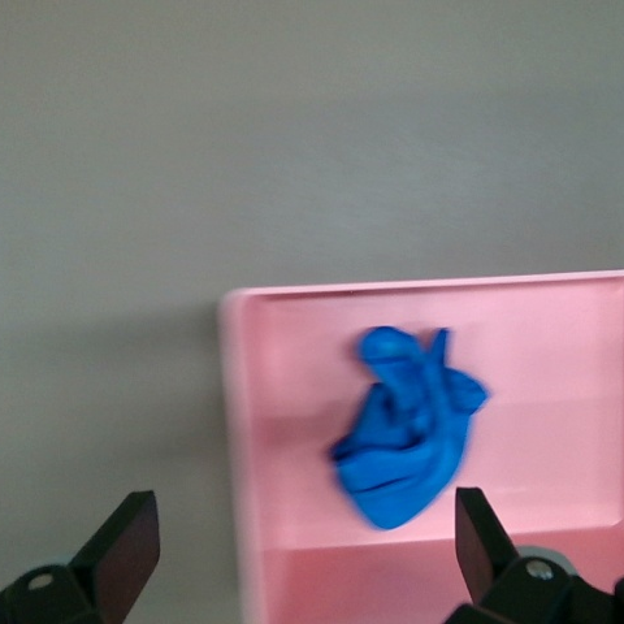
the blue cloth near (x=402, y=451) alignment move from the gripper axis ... right 6.0 cm, down 7.0 cm
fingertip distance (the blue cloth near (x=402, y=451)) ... 23.1 cm
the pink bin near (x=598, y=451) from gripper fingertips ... 35.4 cm
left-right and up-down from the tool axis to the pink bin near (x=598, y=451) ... right 23.4 cm, down 8.7 cm
